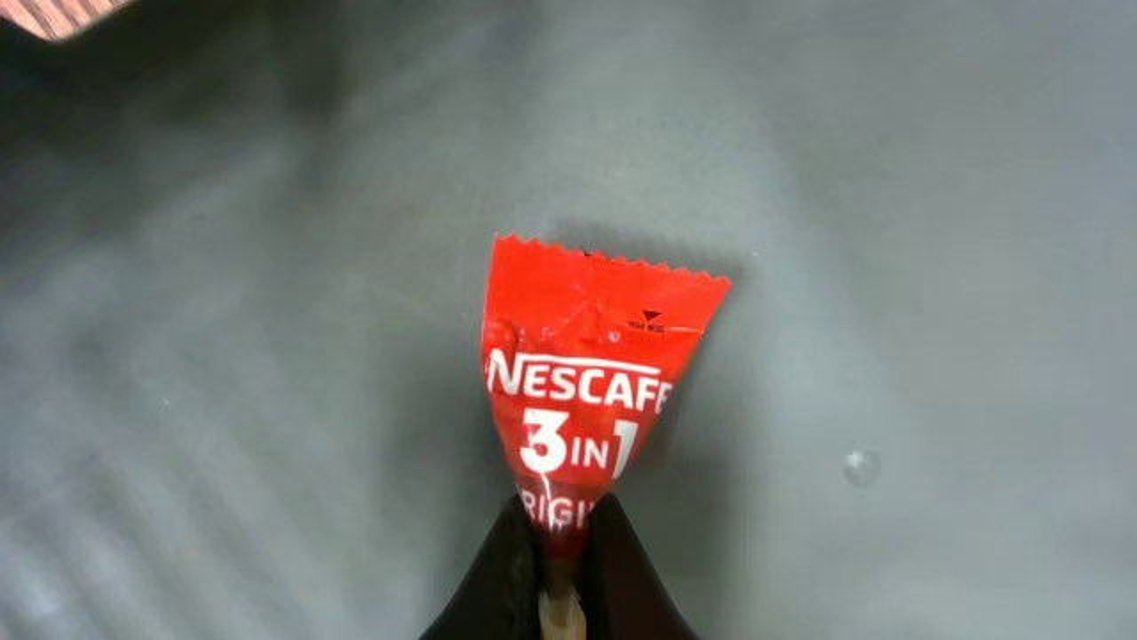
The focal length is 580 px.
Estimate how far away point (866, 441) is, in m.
0.098
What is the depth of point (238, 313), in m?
0.092
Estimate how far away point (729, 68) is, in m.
0.092
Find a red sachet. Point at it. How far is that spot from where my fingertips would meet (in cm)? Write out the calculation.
Where the fingertips would meet: pixel (563, 525), depth: about 9.5 cm
Red sachet: pixel (594, 322), depth: about 8.8 cm
Forward = object depth - fingertip depth = 8.8 - 9.5 = -0.7 cm
Right of the fingertips: about 0.5 cm
Down from the fingertips: about -3.4 cm
Distance = sqrt(forward^2 + right^2 + down^2) = sqrt((-0.7)^2 + 0.5^2 + (-3.4)^2) = 3.5 cm
